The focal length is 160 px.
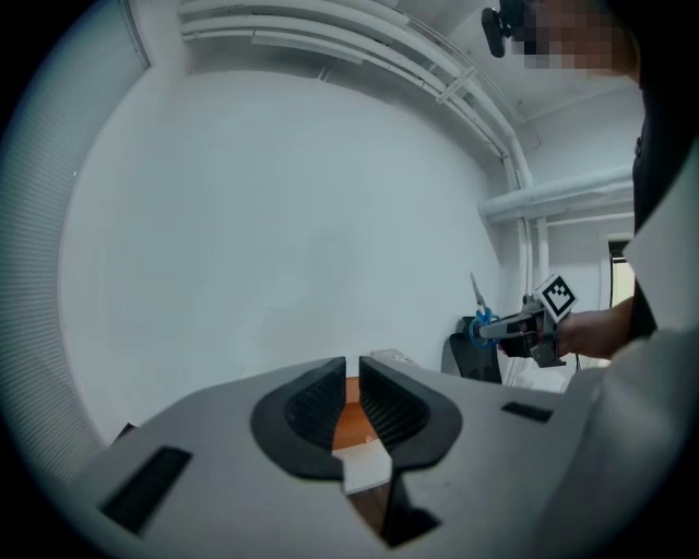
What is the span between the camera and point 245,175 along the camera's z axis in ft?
2.071

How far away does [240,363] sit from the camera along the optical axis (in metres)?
0.648

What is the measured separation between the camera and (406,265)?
93.9 centimetres

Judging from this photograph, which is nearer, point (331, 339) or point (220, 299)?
point (220, 299)

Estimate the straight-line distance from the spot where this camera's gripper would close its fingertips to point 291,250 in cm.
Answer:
69.7

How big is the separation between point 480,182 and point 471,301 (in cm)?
121.9

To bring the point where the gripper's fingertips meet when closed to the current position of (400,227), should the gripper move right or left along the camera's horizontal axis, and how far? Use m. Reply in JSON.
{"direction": "right", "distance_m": 0.282}

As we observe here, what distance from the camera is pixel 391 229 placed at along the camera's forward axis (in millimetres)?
900

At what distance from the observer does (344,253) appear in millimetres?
810

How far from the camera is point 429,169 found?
1.020 m

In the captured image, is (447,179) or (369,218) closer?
(369,218)

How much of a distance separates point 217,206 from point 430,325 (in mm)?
1381

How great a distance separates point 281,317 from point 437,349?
1.065 m

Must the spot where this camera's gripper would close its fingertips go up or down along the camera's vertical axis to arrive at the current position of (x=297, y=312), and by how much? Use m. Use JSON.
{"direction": "down", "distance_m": 0.110}

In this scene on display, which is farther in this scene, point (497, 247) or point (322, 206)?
point (497, 247)

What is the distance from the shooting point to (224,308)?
62.7 centimetres

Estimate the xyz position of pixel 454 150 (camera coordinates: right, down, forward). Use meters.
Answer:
(0.979, -1.204, 1.164)

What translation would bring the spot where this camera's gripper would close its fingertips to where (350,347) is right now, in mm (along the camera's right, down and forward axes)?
(-12, 317, 721)

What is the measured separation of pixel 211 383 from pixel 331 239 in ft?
3.121

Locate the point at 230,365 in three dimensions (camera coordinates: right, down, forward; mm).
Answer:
(-571, 418, 631)

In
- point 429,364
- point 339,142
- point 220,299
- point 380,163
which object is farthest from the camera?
point 429,364

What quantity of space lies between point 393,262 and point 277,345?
2.426 ft

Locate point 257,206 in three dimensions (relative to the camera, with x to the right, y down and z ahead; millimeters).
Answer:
(-428, -326, 662)

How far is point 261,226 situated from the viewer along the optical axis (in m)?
0.674

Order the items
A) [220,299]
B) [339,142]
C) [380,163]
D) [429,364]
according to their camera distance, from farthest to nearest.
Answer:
[429,364], [380,163], [339,142], [220,299]

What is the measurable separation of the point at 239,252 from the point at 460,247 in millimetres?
1420

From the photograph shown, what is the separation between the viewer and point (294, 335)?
0.736 metres
